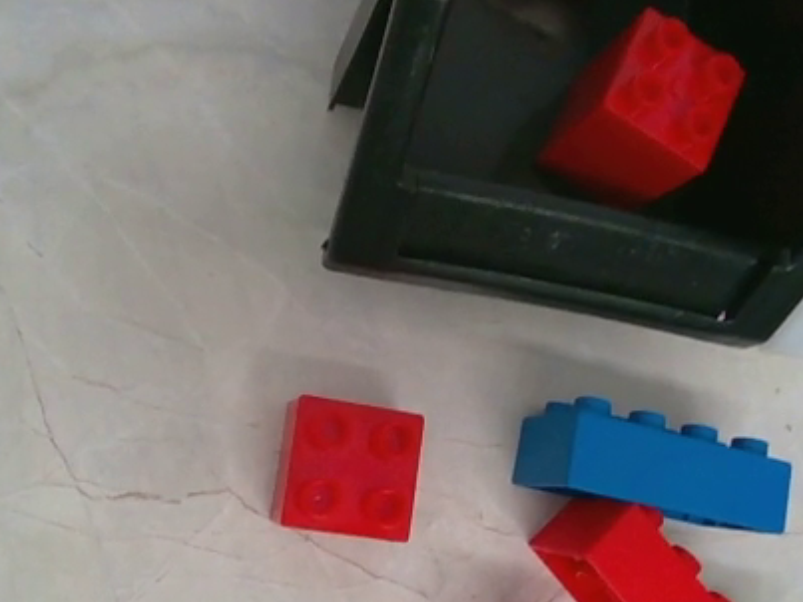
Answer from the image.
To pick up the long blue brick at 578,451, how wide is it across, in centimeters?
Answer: 2.1 cm
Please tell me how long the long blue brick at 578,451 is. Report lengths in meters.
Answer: 0.069 m
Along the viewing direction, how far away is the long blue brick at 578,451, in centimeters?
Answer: 18.9 cm
